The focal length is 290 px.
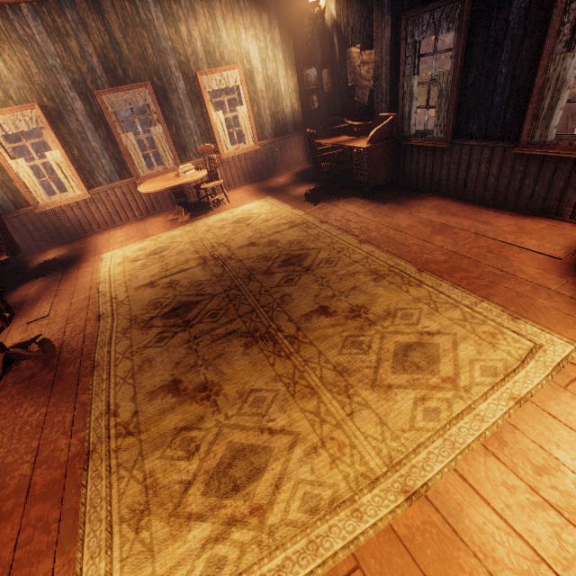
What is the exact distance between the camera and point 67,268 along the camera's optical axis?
5141 millimetres

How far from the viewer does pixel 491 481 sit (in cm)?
160

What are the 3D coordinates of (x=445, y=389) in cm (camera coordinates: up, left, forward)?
(-72, -112, 204)

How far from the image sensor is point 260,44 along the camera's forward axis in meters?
6.41

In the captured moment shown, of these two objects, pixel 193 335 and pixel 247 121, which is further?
pixel 247 121

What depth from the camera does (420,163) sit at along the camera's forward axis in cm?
496

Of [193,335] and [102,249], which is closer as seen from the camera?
[193,335]

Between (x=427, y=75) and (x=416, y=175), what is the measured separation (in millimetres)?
16858

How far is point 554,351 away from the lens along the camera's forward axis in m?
2.12

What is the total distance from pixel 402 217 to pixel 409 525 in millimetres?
3879

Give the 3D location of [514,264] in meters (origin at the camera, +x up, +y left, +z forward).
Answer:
(0.25, -2.40, 3.05)

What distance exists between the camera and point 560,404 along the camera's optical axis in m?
1.85

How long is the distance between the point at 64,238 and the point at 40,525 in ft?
20.1

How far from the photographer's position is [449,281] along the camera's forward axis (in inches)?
119

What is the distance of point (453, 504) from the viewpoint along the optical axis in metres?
1.55

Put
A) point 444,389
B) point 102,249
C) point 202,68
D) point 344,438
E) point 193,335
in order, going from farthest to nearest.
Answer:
point 202,68 → point 102,249 → point 193,335 → point 444,389 → point 344,438

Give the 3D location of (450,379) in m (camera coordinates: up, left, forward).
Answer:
(-0.66, -1.18, 2.09)

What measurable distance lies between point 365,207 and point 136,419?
442cm

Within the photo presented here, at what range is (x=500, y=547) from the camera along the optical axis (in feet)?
4.54

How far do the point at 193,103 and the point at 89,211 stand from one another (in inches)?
130

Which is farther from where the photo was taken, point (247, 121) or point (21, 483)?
point (247, 121)

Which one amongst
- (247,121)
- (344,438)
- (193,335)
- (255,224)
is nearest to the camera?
(344,438)

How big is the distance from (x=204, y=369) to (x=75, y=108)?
6.07 meters
